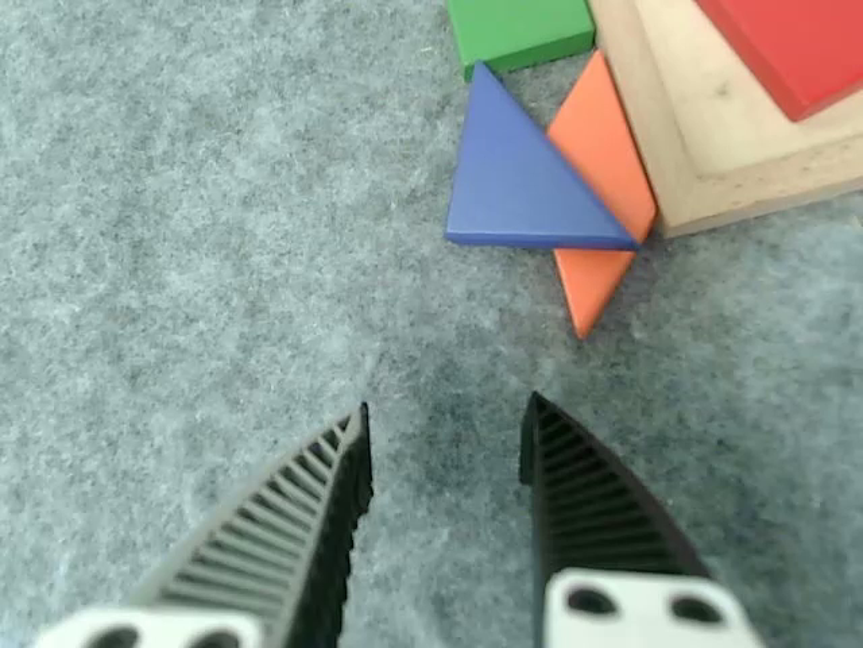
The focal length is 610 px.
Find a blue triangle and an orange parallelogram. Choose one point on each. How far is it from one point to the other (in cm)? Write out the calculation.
Blue triangle: pixel (519, 196), depth ~ 14.7 cm
Orange parallelogram: pixel (588, 128), depth ~ 15.2 cm
Difference in the image plane ~ 2.5 cm
Depth difference = 15.2 - 14.7 = 0.5 cm
Distance = sqrt(difference in the image plane**2 + depth difference**2) = sqrt(2.5**2 + 0.5**2) = 2.5 cm
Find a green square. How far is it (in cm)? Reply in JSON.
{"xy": [510, 34], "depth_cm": 16.3}
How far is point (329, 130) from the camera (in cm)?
17.0
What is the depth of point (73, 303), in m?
0.17
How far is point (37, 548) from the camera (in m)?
0.16
